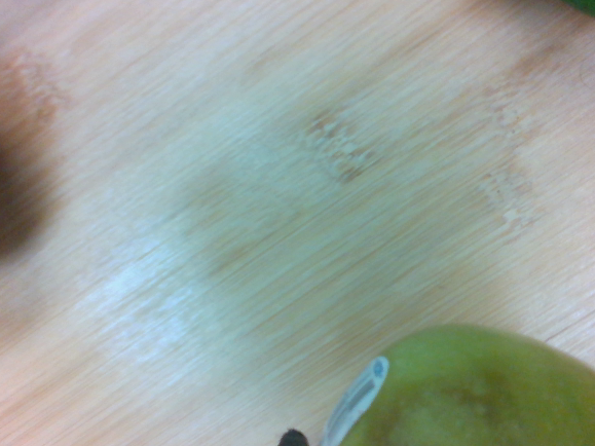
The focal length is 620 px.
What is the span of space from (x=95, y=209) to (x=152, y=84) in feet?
0.12

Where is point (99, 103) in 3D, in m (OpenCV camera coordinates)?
(-0.051, -0.031, 0.161)

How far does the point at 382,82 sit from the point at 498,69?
0.097 feet

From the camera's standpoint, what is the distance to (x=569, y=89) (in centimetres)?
16.0

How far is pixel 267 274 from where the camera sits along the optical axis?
0.544ft

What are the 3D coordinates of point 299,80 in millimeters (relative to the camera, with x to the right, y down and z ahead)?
(1, -37, 160)

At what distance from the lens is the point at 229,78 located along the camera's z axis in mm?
160

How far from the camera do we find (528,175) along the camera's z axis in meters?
0.16

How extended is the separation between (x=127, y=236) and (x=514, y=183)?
10.2 centimetres

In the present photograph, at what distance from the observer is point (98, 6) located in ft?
0.52

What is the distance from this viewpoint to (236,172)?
16.3 cm

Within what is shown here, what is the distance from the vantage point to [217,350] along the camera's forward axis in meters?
0.17

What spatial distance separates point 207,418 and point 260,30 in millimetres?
104

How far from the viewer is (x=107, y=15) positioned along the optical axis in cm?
15.8

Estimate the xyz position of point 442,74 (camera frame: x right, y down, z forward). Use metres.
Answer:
(0.037, -0.038, 0.160)

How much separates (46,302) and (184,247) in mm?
39

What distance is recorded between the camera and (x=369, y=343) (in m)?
0.17

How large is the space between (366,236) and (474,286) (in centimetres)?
3.2
